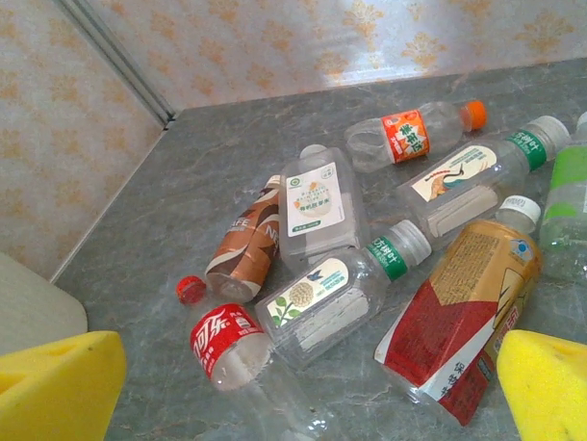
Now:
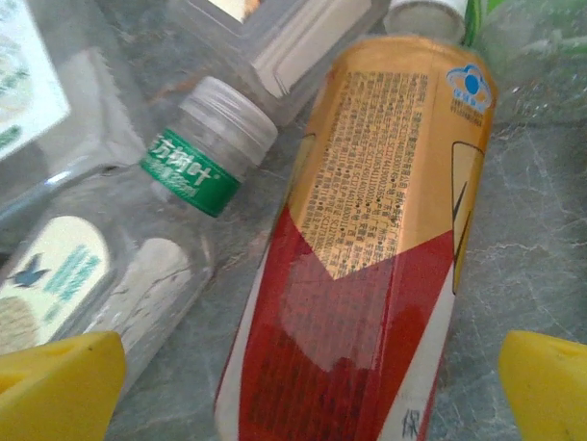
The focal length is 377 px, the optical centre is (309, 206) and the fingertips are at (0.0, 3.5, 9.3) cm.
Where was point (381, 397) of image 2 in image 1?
[448, 351]
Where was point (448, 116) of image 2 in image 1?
[506, 257]
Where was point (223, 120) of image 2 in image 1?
[409, 239]
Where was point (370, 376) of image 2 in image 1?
[446, 342]
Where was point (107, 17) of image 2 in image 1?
[358, 181]
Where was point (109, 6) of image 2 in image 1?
[360, 176]
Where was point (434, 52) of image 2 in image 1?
[506, 231]
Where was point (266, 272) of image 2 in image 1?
[414, 299]
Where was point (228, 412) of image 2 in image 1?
[384, 345]
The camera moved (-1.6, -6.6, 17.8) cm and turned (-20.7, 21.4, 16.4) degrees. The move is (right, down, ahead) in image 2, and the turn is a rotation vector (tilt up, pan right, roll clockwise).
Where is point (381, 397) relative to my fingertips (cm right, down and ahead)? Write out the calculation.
Same point in image 1: (448, 351)
Lens distortion: small
With the camera's turn undone = (448, 351) rotated by (20.7, -21.4, -16.4) degrees = (311, 184)
Shift in y = 184 - 397 = -213 px
Pixels from centre = 184 - 206 = -22 px
Depth = (focal length * move down - pixels from centre * move ahead) / shift = (377 * (-6.6) - (-22) * 17.8) / (-213) = (-2488.2 - (-391.6)) / (-213) = -2096.6 / (-213) = 9.8 cm
Right of the camera = (x - centre x) * depth / focal length = (381 - 309) * 9.8 / 377 = 1.9 cm
Down from the camera = (y - centre y) * depth / focal length = (397 - 206) * 9.8 / 377 = 5.0 cm
Offset = (right, down, depth) - fingertips = (1.9, 5.0, 9.8) - (0.0, 3.5, 9.3) = (1.9, 1.5, 0.5) cm
Between the fingers? maybe
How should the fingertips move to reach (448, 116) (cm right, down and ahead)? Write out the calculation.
Same point in image 1: (506, 257)
Lens distortion: small
With the camera's turn undone = (506, 257) rotated by (20.7, -21.4, -16.4) degrees = (341, 86)
Shift in x = 341 - 448 = -107 px
Pixels from centre = 341 - 309 = 32 px
Depth = (focal length * move right - pixels from centre * move ahead) / shift = (377 * (-1.6) - 32 * 17.8) / (-107) = (-603.2 - 569.6) / (-107) = -1172.8 / (-107) = 11.0 cm
Right of the camera = (x - centre x) * depth / focal length = (448 - 309) * 11.0 / 377 = 4.1 cm
Down from the camera = (y - centre y) * depth / focal length = (116 - 206) * 11.0 / 377 = -2.6 cm
Offset = (right, down, depth) - fingertips = (4.1, -2.6, 11.0) - (0.0, 3.5, 9.3) = (4.1, -6.1, 1.7) cm
Between the fingers? no
